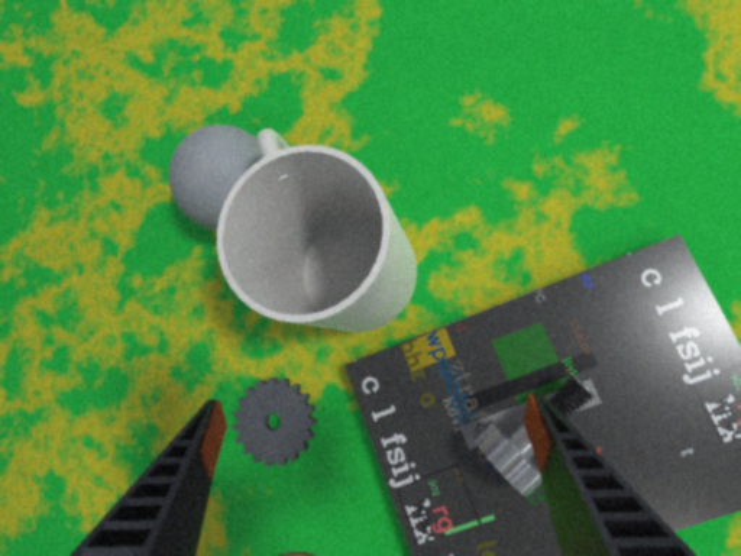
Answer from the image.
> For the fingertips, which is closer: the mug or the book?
The book.
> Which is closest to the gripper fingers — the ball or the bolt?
The bolt.
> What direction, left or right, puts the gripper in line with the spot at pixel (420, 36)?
Right.
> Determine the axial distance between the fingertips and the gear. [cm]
11.5cm.
